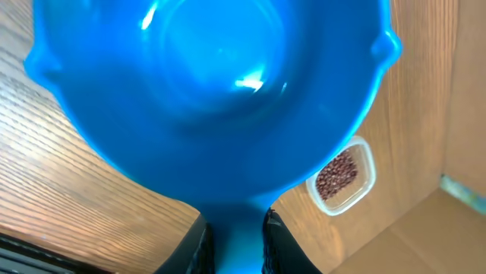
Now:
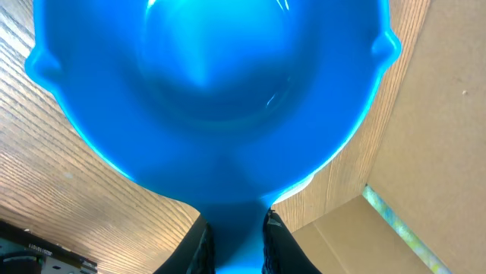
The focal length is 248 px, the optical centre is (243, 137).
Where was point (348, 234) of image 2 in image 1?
[435, 235]
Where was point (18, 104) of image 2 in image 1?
[95, 166]
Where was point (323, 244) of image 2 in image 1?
[407, 250]
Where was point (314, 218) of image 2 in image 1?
[389, 222]
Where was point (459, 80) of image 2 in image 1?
out of view
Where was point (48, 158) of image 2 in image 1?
[124, 207]
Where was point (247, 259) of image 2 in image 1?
moved
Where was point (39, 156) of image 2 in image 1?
[116, 207]
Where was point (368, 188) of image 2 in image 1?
[446, 178]
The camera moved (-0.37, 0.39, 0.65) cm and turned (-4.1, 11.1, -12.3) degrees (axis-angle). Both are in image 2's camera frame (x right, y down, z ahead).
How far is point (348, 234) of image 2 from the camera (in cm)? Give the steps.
Match in image 1: (435, 235)
Lens distortion: small
With the camera's turn undone = (435, 235) rotated by (4.1, -11.1, 12.3) degrees = (345, 234)
Parallax in x = 345 - 348 = -3 px, too small to triangulate
Depth ≈ 82.6 cm
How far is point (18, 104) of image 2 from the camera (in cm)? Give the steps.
Match in image 1: (95, 166)
Lens distortion: small
With the camera's turn undone = (95, 166) rotated by (4.1, -11.1, 12.3) degrees = (19, 109)
Parallax in y = 109 - 104 = 5 px, too small to triangulate
Depth ≈ 25.8 cm
